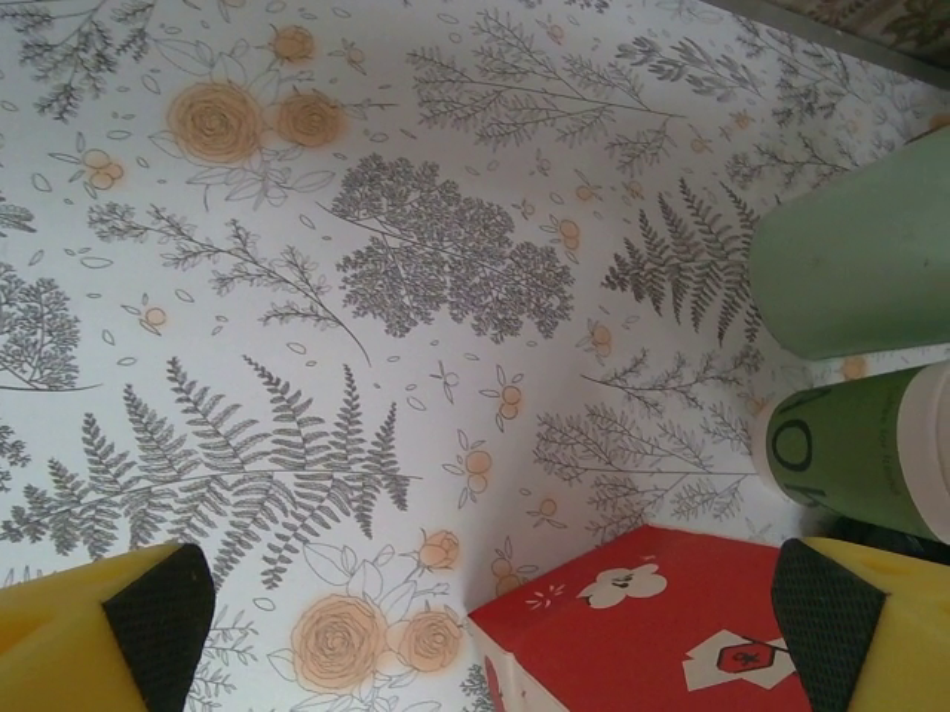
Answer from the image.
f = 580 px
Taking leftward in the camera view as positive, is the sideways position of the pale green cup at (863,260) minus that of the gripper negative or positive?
negative
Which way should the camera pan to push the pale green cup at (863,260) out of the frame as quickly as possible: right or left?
left
